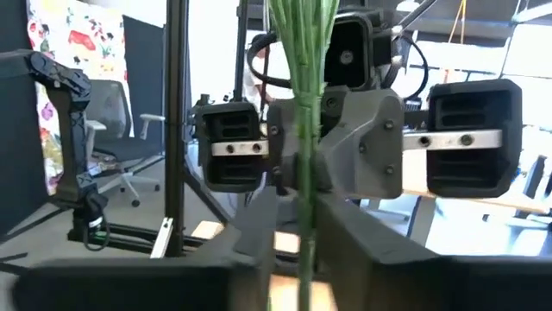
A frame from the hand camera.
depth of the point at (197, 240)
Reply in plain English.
The point at (197, 240) sits about 0.71m away.

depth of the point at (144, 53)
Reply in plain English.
The point at (144, 53) sits about 3.09m away.

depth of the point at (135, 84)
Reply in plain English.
The point at (135, 84) sits about 3.03m away.

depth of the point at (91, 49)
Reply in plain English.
The point at (91, 49) sits about 2.50m away.

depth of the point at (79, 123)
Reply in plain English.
The point at (79, 123) sits about 0.68m away.

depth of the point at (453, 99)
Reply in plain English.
The point at (453, 99) sits about 0.15m away.

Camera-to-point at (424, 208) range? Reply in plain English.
About 1.57m.

